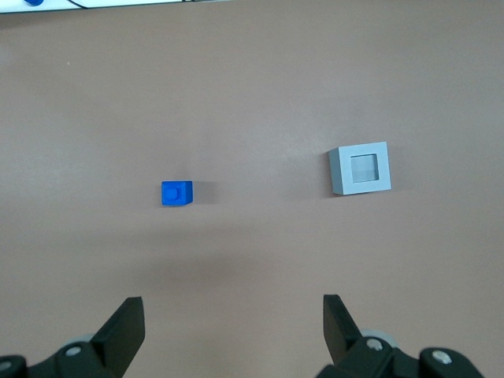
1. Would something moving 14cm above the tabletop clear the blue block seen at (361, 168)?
yes
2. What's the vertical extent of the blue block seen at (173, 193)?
It stands 7cm high.
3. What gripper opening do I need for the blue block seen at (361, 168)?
About 11cm.
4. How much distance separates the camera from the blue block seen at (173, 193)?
Depth: 58cm.
